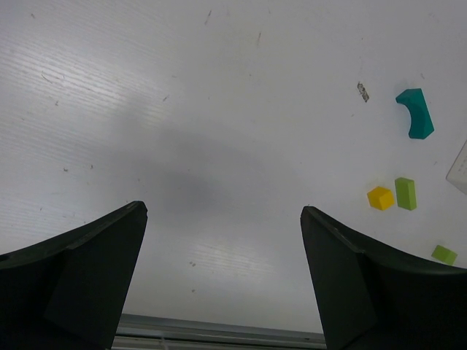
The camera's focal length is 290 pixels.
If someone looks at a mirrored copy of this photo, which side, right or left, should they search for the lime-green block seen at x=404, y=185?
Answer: left
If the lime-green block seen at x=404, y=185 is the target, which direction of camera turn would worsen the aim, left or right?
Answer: left
